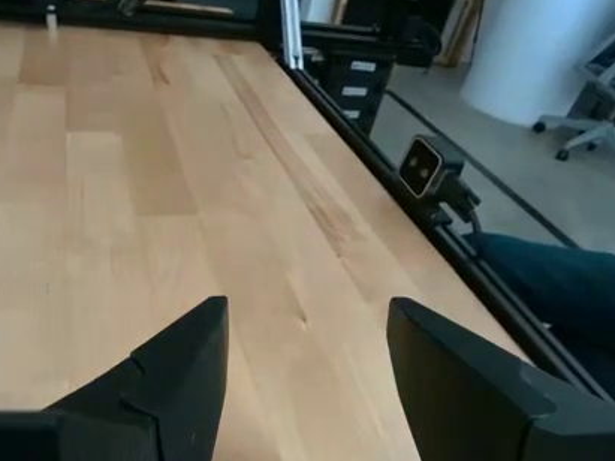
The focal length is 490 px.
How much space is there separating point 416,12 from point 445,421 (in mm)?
957

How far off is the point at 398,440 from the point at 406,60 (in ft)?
2.75

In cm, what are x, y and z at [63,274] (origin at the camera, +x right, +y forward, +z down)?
(-15.2, 28.6, 2.7)

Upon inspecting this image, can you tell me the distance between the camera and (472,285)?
1.347 ft

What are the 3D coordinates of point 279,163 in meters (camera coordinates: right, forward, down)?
(-0.030, 0.481, -0.066)

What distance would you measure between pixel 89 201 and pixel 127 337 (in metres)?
0.14

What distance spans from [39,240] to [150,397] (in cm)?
29.0

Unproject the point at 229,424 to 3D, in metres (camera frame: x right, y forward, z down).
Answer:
(-0.040, 0.241, 0.098)

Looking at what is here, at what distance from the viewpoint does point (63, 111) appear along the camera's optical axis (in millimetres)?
449

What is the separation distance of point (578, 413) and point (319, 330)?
254 mm

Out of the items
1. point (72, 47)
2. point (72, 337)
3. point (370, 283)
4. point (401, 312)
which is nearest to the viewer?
point (401, 312)

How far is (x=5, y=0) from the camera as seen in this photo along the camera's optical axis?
597 millimetres

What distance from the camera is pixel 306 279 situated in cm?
35.0

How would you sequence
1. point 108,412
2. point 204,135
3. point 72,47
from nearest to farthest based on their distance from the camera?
1. point 108,412
2. point 204,135
3. point 72,47

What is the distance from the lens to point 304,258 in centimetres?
37.0

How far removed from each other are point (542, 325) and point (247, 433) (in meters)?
0.25

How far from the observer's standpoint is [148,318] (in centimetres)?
27.9

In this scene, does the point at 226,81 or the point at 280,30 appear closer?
the point at 226,81

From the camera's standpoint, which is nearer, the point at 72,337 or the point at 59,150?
the point at 72,337

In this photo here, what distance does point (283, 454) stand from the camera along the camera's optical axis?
236mm

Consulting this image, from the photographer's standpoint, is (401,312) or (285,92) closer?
(401,312)

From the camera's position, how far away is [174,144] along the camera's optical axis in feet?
1.50

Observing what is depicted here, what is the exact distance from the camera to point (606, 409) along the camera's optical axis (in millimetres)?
66
